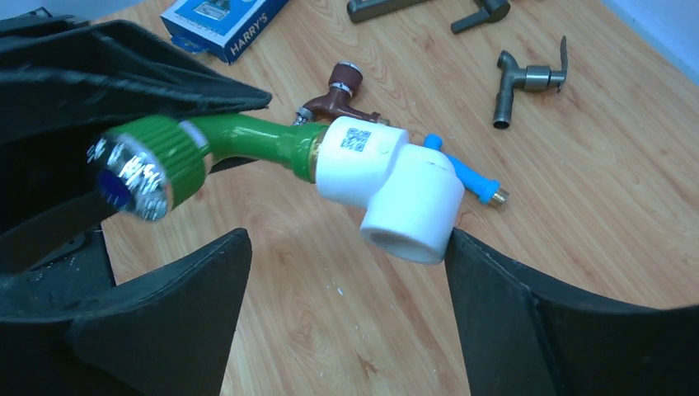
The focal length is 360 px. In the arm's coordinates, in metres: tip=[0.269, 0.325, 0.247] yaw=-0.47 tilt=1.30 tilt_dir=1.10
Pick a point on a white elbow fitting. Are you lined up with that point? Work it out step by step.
White elbow fitting: at (391, 186)
Going straight down, the gripper lands at: (347, 306)
Offset right in the picture ≈ 0.023 m
Offset up in the picture ≈ 0.014 m
Picture right, in the arm's axes = (cos(yaw), sin(yaw)) = (cos(-0.47), sin(-0.47)) = (0.892, -0.453)
Picture up, in the arm's axes = (-sin(yaw), cos(yaw)) = (0.453, 0.892)
Move = offset right × picture right + offset up × picture up = 0.023 × (0.892, -0.453) + 0.014 × (0.453, 0.892) = (0.027, 0.002) m
New position = tip + move = (0.269, 0.325) + (0.027, 0.002) = (0.296, 0.327) m
Length of the move = √(0.027² + 0.002²) = 0.027 m
Lined up (within 0.02 m)? 0.027 ≥ 0.02, so no
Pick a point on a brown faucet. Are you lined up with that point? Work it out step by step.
Brown faucet: at (338, 91)
Going straight down, the gripper lands at: (347, 306)
Offset right in the picture ≈ -0.009 m
Offset up in the picture ≈ 0.241 m
Picture right, in the arm's axes = (cos(yaw), sin(yaw)) = (cos(-0.47), sin(-0.47)) = (0.892, -0.453)
Picture up, in the arm's axes = (-sin(yaw), cos(yaw)) = (0.453, 0.892)
Move = offset right × picture right + offset up × picture up = -0.009 × (0.892, -0.453) + 0.241 × (0.453, 0.892) = (0.101, 0.219) m
New position = tip + move = (0.269, 0.325) + (0.101, 0.219) = (0.370, 0.544) m
Length of the move = √(0.101² + 0.219²) = 0.241 m
Lined up (within 0.02 m)? 0.241 ≥ 0.02, so no
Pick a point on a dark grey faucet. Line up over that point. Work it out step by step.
Dark grey faucet: at (527, 78)
Going straight down, the gripper lands at: (347, 306)
Offset right in the picture ≈ 0.215 m
Offset up in the picture ≈ 0.250 m
Picture right, in the arm's axes = (cos(yaw), sin(yaw)) = (cos(-0.47), sin(-0.47)) = (0.892, -0.453)
Picture up, in the arm's axes = (-sin(yaw), cos(yaw)) = (0.453, 0.892)
Move = offset right × picture right + offset up × picture up = 0.215 × (0.892, -0.453) + 0.250 × (0.453, 0.892) = (0.305, 0.126) m
New position = tip + move = (0.269, 0.325) + (0.305, 0.126) = (0.574, 0.451) m
Length of the move = √(0.305² + 0.126²) = 0.330 m
Lined up before moving (within 0.02 m)? 0.330 ≥ 0.02, so no
